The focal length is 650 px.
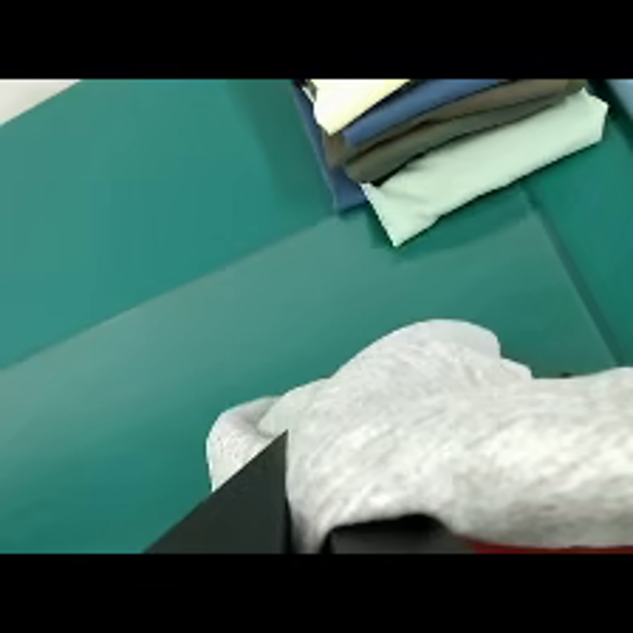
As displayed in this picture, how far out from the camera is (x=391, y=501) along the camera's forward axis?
0.355 feet

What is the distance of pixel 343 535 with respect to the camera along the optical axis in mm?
113

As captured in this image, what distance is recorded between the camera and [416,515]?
112mm

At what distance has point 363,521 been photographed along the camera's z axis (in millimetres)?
112
